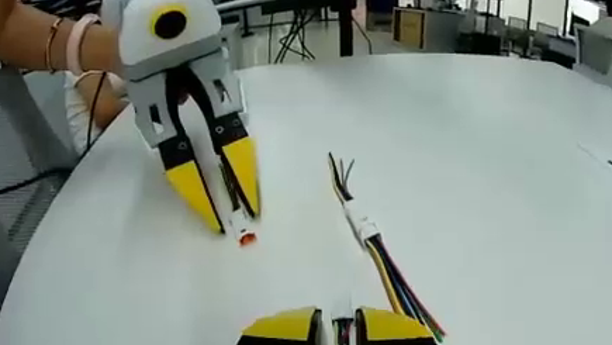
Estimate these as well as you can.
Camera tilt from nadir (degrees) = 57
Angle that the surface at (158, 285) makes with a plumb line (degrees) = 90
